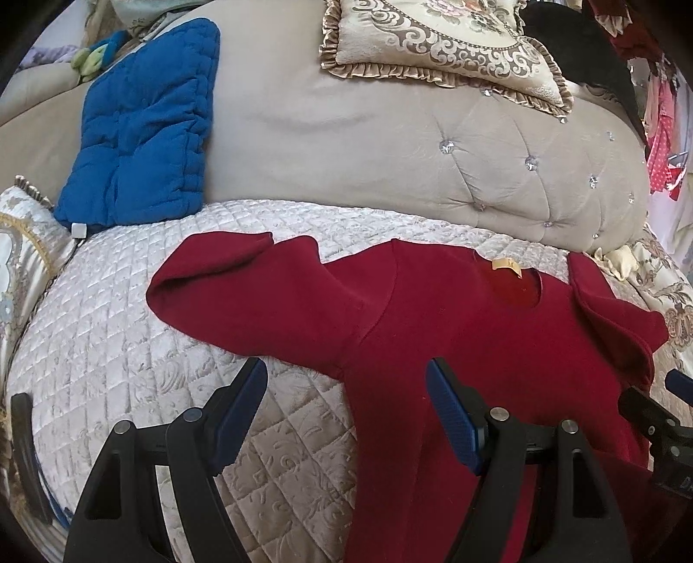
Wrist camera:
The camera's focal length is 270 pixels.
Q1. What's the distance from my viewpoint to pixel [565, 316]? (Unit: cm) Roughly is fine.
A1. 25 cm

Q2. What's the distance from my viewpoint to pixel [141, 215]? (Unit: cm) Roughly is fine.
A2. 38 cm

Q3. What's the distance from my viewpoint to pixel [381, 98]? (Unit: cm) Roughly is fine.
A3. 35 cm

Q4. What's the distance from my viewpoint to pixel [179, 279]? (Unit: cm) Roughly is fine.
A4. 25 cm

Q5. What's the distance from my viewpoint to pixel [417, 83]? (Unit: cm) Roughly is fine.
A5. 33 cm

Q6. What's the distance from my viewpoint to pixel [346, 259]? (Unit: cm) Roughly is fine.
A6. 30 cm

